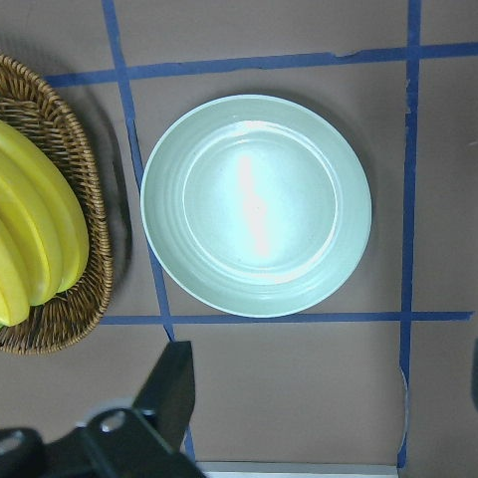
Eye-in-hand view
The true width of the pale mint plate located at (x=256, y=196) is 19.5 cm.
